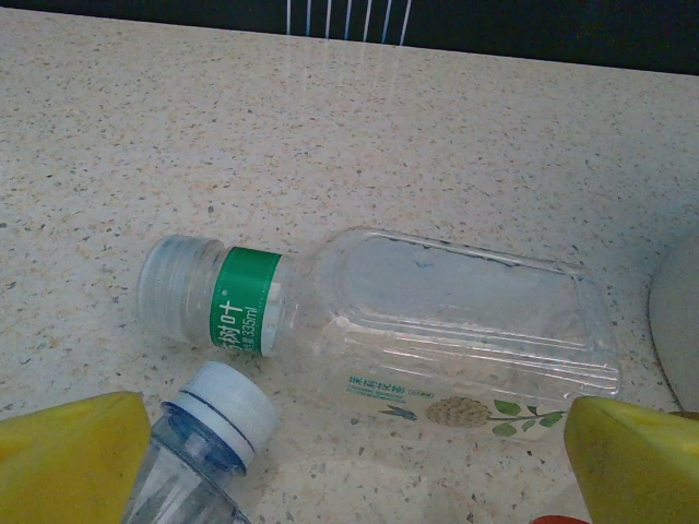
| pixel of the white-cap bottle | 213,431 |
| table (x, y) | 459,120 |
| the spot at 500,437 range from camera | 15.5 cm |
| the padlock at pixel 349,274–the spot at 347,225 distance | Not in this picture |
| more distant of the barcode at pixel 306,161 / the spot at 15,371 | Barcode not visible |
